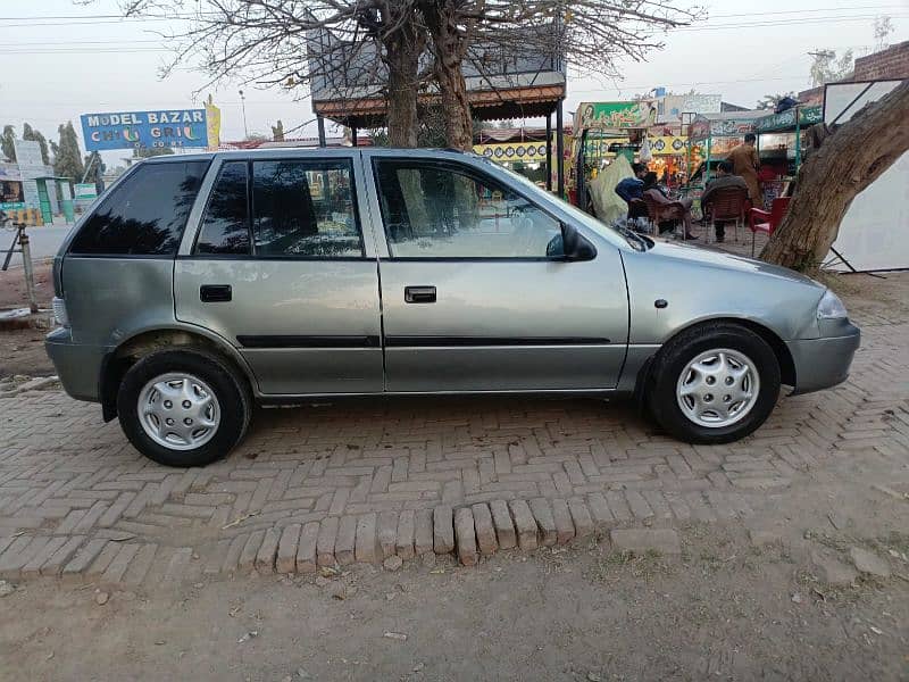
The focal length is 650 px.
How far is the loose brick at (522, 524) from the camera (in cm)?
294.5
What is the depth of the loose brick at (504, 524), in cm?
293.8
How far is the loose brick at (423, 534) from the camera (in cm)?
296.5
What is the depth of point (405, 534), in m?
2.945
